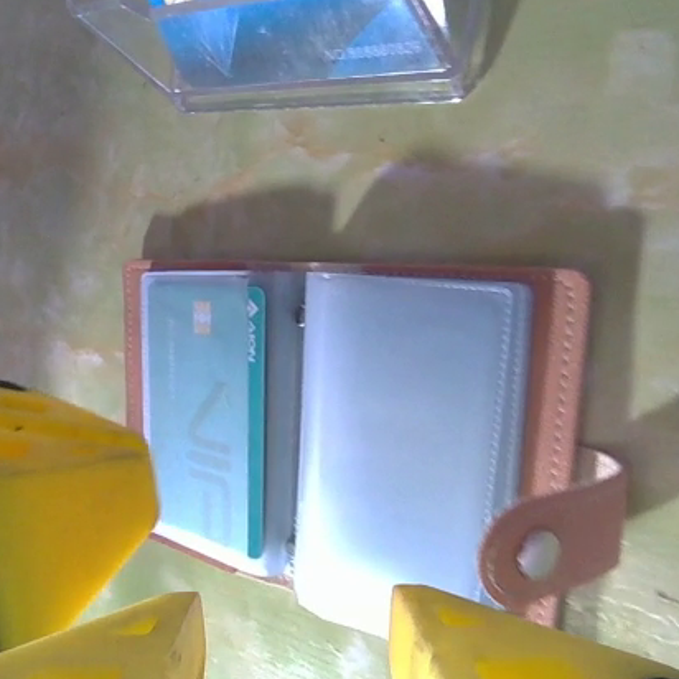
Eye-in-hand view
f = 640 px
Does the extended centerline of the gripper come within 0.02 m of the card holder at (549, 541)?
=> nope
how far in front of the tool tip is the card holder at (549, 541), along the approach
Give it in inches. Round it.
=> Something like 1 in.
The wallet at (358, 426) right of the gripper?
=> yep
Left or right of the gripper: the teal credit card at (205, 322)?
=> Should be left.
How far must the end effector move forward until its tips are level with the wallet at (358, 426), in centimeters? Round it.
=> The wallet at (358, 426): 8 cm.
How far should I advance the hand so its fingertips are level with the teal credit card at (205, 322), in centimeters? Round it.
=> Approximately 12 cm.
